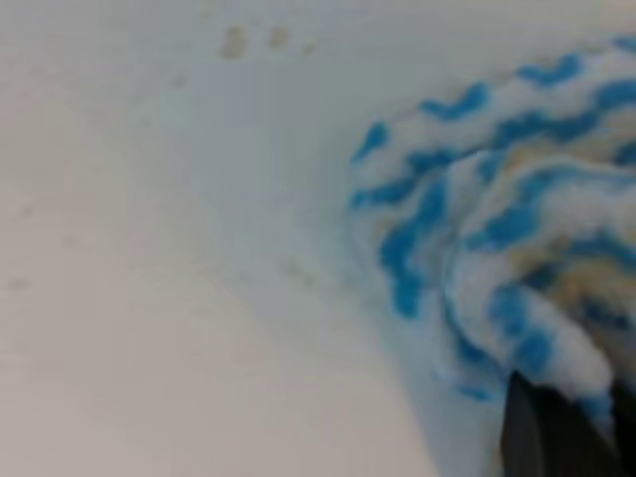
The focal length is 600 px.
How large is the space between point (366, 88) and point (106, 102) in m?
0.06

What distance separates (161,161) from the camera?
0.459 feet

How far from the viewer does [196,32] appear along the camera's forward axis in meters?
0.14

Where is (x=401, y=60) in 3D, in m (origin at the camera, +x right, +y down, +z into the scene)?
(0.022, -0.045, 0.139)

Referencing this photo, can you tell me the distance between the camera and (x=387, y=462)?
0.442 ft

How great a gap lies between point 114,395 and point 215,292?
3.3 centimetres

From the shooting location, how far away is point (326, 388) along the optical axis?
0.447 ft

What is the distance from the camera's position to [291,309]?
137 mm

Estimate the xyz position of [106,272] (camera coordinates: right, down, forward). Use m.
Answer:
(-0.046, 0.004, 0.140)

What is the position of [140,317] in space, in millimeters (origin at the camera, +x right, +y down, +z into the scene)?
(-38, 14, 139)

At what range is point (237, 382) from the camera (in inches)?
5.40

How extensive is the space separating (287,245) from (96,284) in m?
0.04

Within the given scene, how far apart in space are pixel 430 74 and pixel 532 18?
0.087ft

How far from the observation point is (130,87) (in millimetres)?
141

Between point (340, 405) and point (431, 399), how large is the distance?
0.068 ft

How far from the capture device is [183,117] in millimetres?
140

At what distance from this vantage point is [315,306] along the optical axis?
0.450 ft

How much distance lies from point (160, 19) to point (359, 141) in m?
0.05
